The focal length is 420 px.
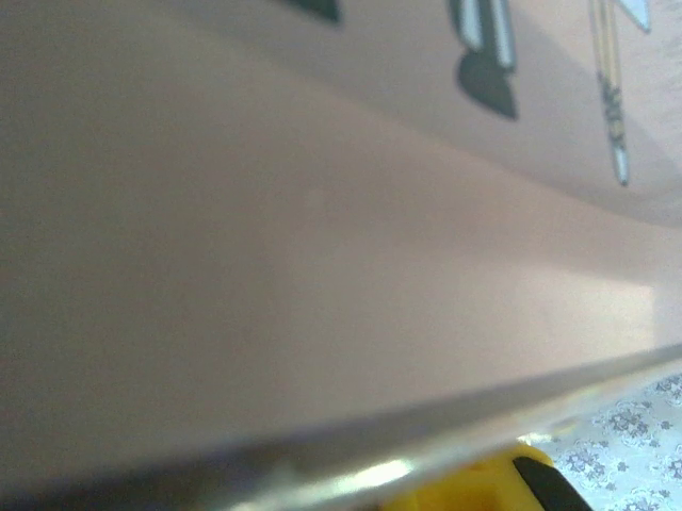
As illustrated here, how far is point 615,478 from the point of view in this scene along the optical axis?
1.941ft

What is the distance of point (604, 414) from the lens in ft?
2.03

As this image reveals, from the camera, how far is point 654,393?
61.1 centimetres

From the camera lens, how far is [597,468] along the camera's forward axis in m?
0.60

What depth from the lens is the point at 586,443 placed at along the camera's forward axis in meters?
0.61

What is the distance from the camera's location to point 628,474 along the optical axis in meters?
0.59

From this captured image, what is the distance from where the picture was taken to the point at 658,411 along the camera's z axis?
60.3cm
